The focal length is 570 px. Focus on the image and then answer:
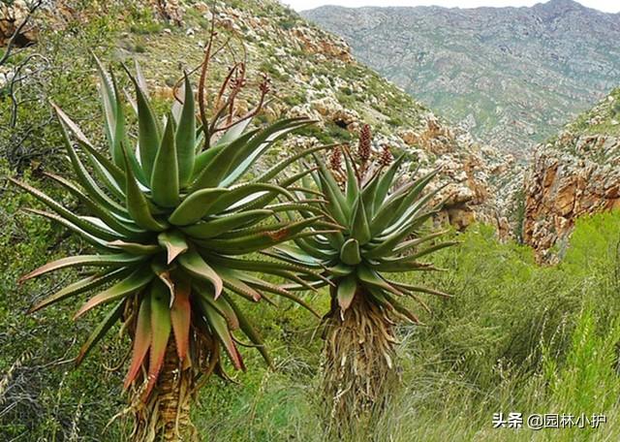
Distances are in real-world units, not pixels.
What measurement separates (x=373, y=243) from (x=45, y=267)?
2397mm

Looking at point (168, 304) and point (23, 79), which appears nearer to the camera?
point (168, 304)

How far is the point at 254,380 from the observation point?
5.06m

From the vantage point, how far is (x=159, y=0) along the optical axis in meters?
26.8

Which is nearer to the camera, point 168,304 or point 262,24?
point 168,304

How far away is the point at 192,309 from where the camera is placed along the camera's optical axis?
284 centimetres

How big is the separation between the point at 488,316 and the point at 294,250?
137 inches

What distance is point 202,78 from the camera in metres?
2.54

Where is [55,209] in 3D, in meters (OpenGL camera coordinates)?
(-1.25, 0.05, -2.78)

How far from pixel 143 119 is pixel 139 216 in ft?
1.70

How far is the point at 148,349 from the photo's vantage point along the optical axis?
2.63 meters

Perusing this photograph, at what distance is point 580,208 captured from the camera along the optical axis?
1184 inches

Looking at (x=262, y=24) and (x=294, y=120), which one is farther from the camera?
(x=262, y=24)

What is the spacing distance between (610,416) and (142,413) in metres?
2.86

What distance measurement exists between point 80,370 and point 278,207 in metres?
2.22

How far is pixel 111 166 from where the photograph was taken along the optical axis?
9.06ft

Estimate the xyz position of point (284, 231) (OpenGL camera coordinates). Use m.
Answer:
(-0.12, -0.05, -2.65)

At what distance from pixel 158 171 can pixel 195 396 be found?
1.17 metres

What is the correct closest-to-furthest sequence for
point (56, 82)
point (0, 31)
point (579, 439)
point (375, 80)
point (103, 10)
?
point (579, 439)
point (56, 82)
point (103, 10)
point (0, 31)
point (375, 80)

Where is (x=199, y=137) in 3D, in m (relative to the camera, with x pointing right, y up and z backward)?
(-0.65, 0.49, -3.31)

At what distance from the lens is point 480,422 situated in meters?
4.13

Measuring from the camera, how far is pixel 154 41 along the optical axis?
24.9 metres

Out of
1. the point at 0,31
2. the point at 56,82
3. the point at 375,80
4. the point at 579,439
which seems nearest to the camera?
the point at 579,439
